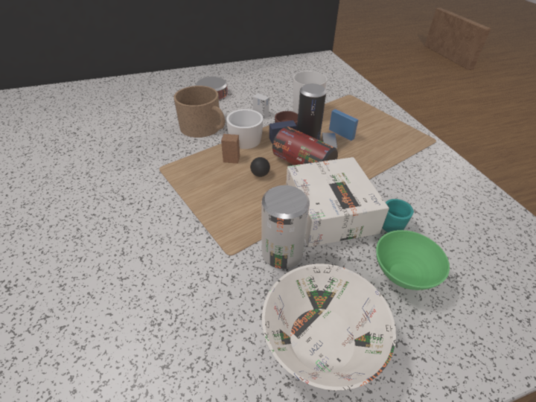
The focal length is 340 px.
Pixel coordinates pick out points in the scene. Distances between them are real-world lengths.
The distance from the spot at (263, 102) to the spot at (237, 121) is 91mm.
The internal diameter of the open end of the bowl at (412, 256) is 97mm.
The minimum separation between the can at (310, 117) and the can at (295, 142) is 6mm.
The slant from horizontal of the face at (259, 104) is 90°.
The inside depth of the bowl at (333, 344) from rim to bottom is 54mm.
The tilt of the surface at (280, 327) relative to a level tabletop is 58°.
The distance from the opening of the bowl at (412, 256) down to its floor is 44mm.
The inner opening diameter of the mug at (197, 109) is 91mm.
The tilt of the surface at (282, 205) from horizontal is 0°.
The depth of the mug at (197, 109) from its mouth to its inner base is 77mm.
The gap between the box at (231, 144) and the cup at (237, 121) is 24mm.
